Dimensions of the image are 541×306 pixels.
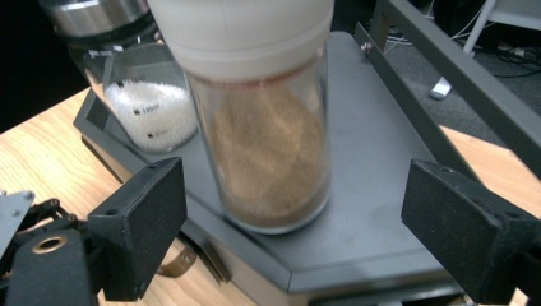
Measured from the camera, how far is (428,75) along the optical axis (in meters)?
1.771

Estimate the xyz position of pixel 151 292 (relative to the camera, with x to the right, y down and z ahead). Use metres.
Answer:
(-0.121, 0.143, 0.281)

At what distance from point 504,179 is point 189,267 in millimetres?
388

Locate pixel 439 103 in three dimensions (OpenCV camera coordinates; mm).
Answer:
(986, -284, 1604)

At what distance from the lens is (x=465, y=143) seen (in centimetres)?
38.3

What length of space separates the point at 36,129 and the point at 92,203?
21.9cm

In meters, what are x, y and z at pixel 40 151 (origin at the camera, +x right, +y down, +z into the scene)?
(-0.348, -0.003, 0.416)

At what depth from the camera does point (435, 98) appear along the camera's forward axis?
5.348 feet

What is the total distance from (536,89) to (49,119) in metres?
2.082

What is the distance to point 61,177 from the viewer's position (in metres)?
0.377

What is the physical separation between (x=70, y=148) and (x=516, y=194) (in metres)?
0.599

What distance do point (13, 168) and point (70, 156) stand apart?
78mm

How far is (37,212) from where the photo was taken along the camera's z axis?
0.278 m

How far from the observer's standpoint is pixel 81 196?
1.163 ft

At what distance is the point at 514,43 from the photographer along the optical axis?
1722mm

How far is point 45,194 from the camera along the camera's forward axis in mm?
360

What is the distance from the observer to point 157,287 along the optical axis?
28.4 centimetres
